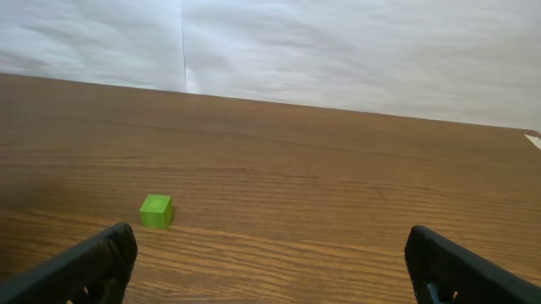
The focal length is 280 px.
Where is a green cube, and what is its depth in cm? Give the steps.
Position in the image: (156, 211)
Endpoints: (139, 210), (172, 213)
Size in the image = √((172 − 139)² + (213 − 210)²) = 33 px
Real size ≈ 3.5 cm
Distance = focal length × real size / size in the image = 280 × 3.5 / 33 = 29.7 cm
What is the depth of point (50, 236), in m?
0.287
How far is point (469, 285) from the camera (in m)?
0.068
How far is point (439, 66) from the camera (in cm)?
56.0
